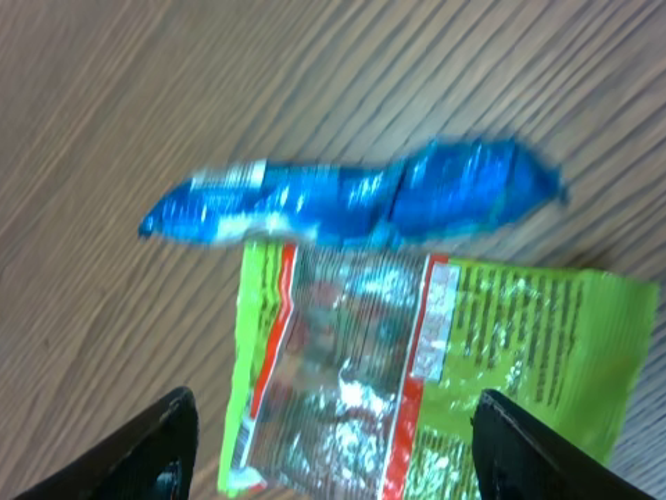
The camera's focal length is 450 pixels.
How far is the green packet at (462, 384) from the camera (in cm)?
21.6
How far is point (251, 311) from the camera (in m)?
0.245
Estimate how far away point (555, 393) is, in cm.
18.7
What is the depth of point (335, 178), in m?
0.199
